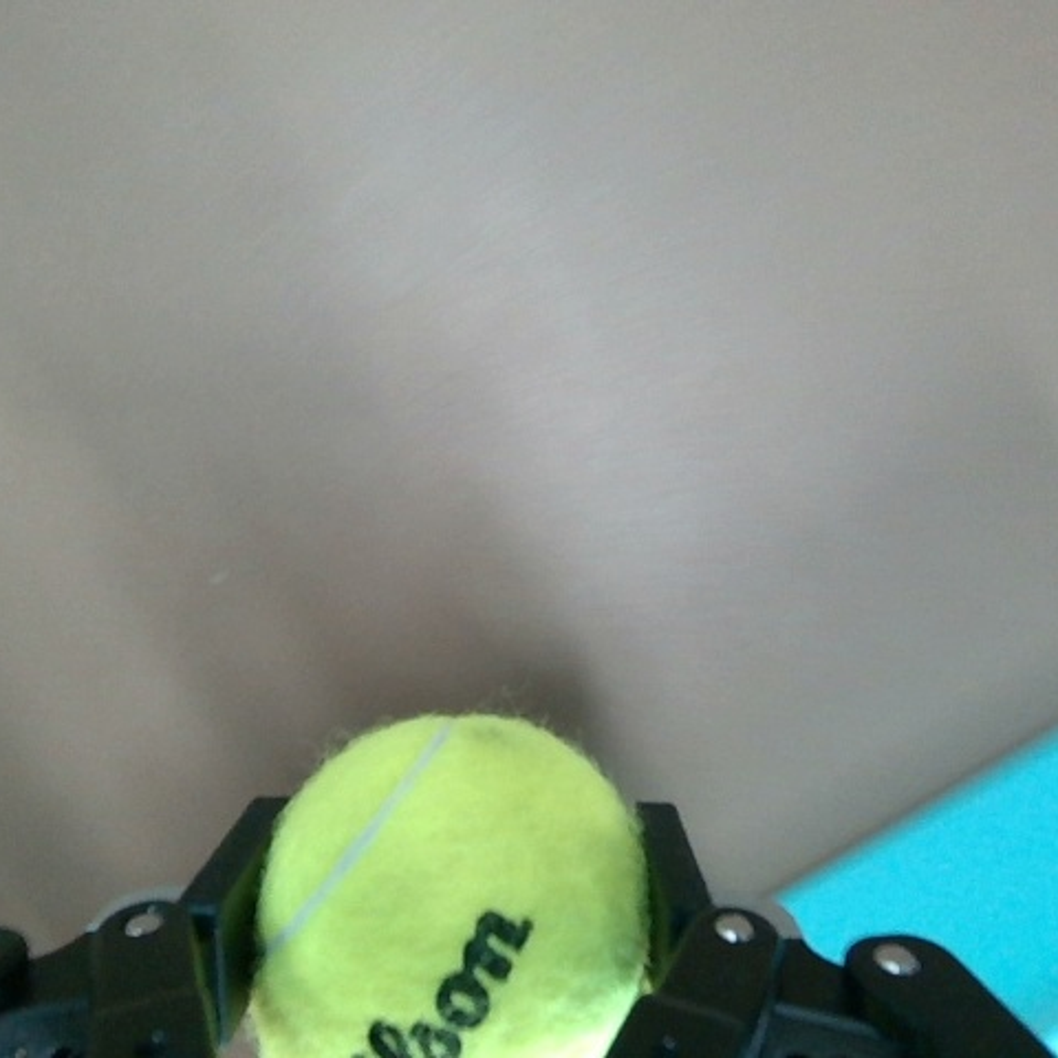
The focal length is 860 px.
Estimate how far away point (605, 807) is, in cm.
14.2
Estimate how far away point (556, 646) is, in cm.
24.4
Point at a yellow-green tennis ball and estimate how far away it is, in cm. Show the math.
Pixel: (455, 904)
Edges: (263, 886), (644, 886)
Size in the image = 644 − 263 = 381 px
Real size ≈ 6.0 cm
Distance from the camera = focal length × real size ÷ size in the image = 860 × 6.0 ÷ 381 = 13.5 cm
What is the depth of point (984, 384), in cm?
24.2
